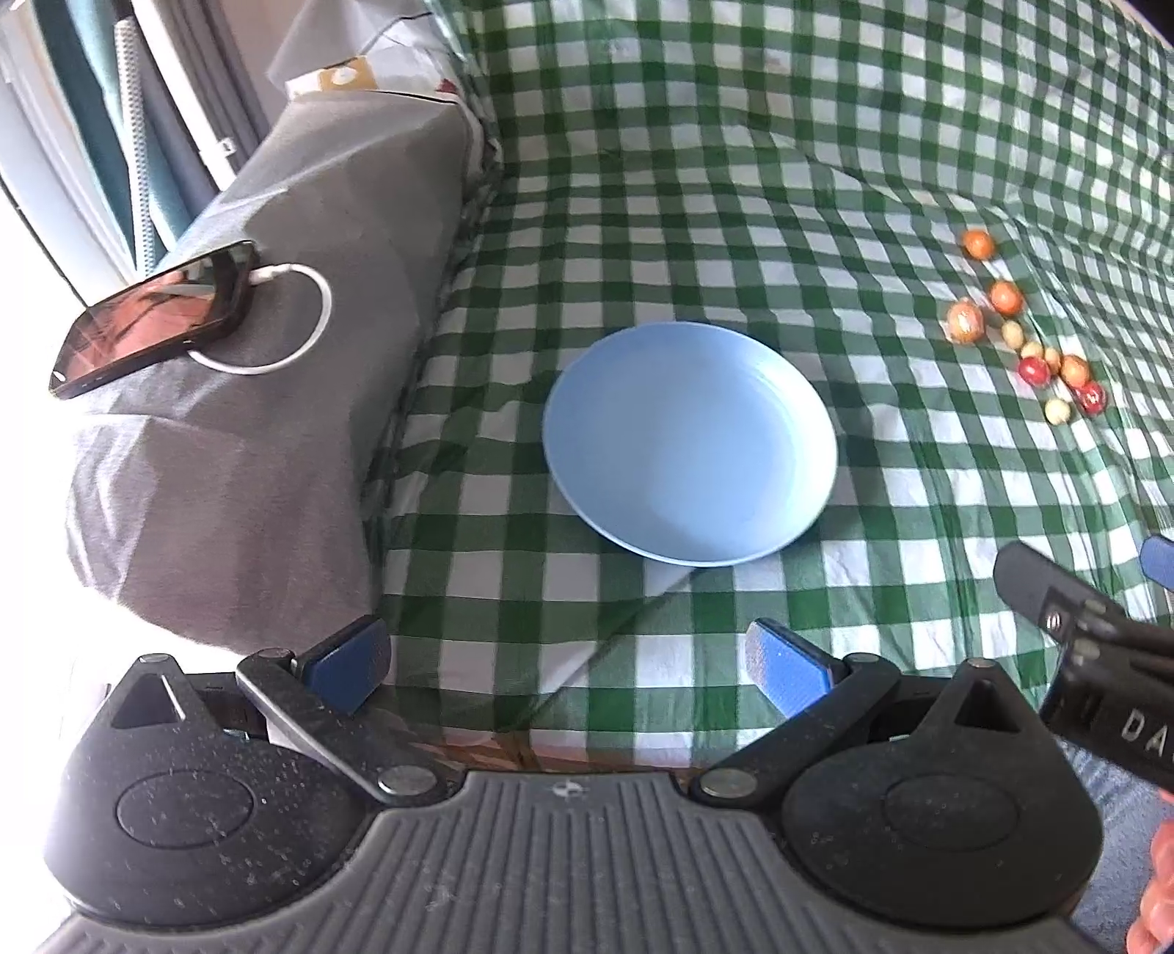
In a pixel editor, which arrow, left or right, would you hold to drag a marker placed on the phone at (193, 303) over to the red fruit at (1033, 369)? right
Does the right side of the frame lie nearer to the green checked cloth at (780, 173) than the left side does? yes
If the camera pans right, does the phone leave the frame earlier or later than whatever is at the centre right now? earlier
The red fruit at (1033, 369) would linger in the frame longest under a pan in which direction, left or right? right
